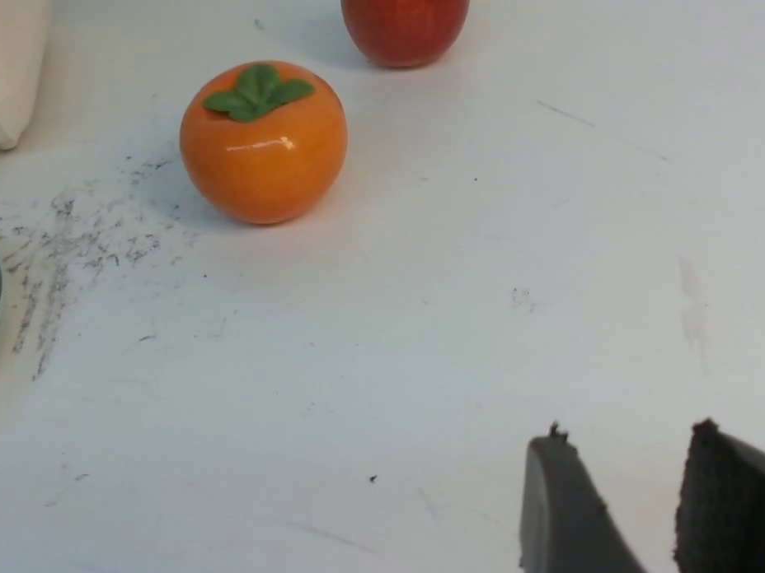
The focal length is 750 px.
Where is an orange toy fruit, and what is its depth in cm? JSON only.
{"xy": [262, 126], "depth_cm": 34.3}
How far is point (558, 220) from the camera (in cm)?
35.5
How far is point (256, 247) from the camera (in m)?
0.372
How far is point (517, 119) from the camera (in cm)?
42.6
